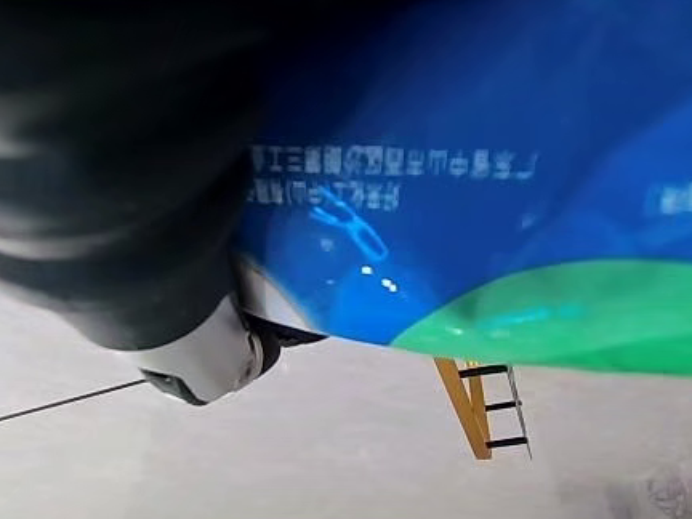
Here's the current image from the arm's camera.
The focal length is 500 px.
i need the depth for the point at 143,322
8.8 cm

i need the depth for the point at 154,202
7.1 cm

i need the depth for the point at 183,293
8.6 cm

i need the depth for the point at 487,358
9.9 cm

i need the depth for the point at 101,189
6.8 cm

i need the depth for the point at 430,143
8.8 cm

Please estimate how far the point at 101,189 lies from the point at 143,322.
2.9 cm

